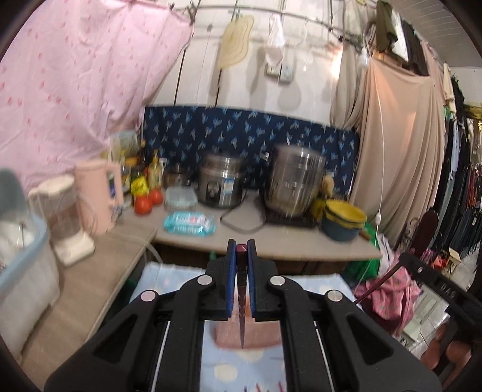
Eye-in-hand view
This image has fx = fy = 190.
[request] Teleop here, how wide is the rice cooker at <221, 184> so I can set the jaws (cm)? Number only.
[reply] 23.1
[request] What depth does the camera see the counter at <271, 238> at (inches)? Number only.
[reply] 30.0
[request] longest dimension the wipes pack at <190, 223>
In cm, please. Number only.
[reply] 20.8
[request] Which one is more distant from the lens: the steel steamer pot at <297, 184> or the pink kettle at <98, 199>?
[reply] steel steamer pot
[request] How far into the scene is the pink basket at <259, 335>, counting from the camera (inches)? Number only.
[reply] 11.7
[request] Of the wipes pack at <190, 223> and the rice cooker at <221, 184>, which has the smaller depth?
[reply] wipes pack
